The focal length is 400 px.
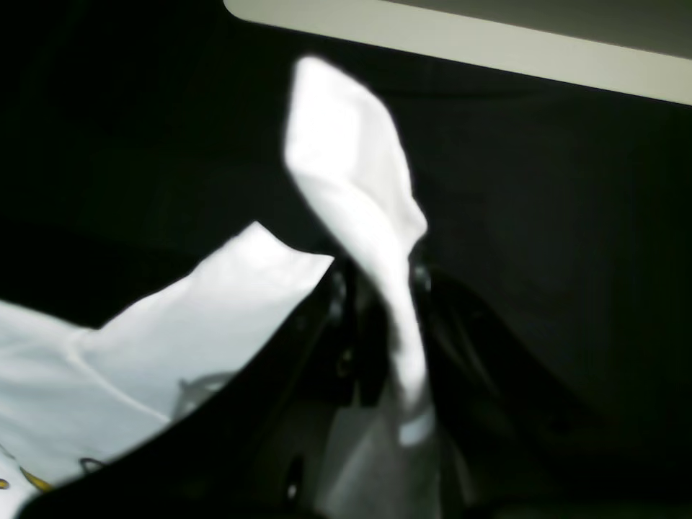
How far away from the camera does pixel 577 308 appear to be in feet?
1.024

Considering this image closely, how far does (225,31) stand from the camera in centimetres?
39.3

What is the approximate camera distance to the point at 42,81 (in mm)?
373

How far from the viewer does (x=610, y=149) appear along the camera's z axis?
0.356 meters

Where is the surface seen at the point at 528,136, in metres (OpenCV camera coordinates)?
(0.175, -0.118, 0.361)

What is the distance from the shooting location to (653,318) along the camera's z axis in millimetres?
307

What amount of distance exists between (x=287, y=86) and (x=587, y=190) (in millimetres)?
295

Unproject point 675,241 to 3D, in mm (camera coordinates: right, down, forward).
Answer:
(299, -17, 326)

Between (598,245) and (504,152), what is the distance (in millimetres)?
120

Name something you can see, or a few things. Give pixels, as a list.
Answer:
- shirt (353, 179)

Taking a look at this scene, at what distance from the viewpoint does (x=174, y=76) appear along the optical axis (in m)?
0.377

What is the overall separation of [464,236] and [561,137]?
14.8cm

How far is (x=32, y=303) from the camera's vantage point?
0.317 m

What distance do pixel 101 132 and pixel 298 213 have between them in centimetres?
18.1

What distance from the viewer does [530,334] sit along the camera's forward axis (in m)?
0.307
